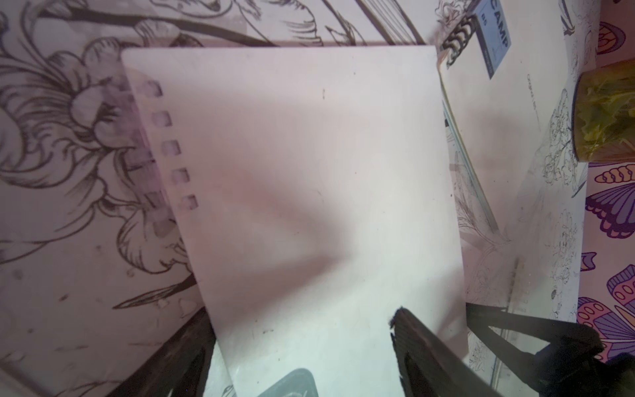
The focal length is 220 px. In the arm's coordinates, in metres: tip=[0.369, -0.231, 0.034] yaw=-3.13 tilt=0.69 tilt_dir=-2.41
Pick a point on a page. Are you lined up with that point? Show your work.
Page: pixel (309, 189)
Going straight down, the gripper lands at: (288, 302)
Offset right in the image ≈ 0.010 m
Offset up in the image ≈ 0.052 m
Image right, in the arm's axes = (cos(yaw), sin(yaw)) = (cos(-3.13), sin(-3.13)) = (-1.000, -0.012)
Image up, in the arm's axes = (-sin(yaw), cos(yaw)) = (0.012, -1.000)
Move = offset right × image right + offset up × image up = 0.010 × (-1.000, -0.012) + 0.052 × (0.012, -1.000) = (-0.009, -0.052) m
Target = tip + move = (0.369, -0.231) + (-0.009, -0.052) = (0.360, -0.283) m
Length of the move = √((-0.009)² + (-0.052)²) = 0.053 m
Lined up (within 0.02 m)? 0.053 ≥ 0.02, so no
